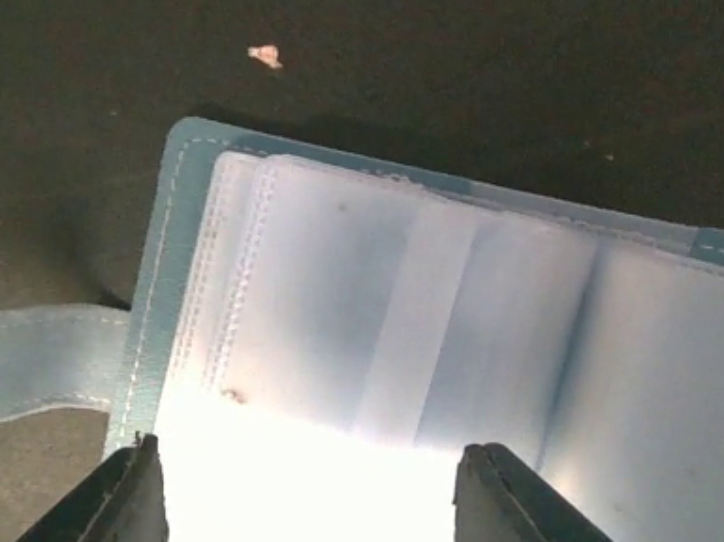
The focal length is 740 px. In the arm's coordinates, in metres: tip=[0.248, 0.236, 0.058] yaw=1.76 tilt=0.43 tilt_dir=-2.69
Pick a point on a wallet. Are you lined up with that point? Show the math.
Wallet: pixel (354, 318)
Spot straight below the gripper: (333, 409)
Error right in the picture ≈ 0.004 m
Error up in the picture ≈ 0.017 m
Picture right, in the arm's axes = (cos(yaw), sin(yaw)) = (cos(1.76), sin(1.76)) = (-0.188, 0.982)
Picture up, in the arm's axes = (-sin(yaw), cos(yaw)) = (-0.982, -0.188)
Move = error right × picture right + error up × picture up = 0.004 × (-0.188, 0.982) + 0.017 × (-0.982, -0.188) = (-0.017, 0.001) m
New position = tip + move = (0.248, 0.236) + (-0.017, 0.001) = (0.231, 0.237) m
Length of the move = √((-0.017)² + 0.001²) = 0.017 m
Lined up (within 0.02 m)? 0.017 < 0.02, so yes
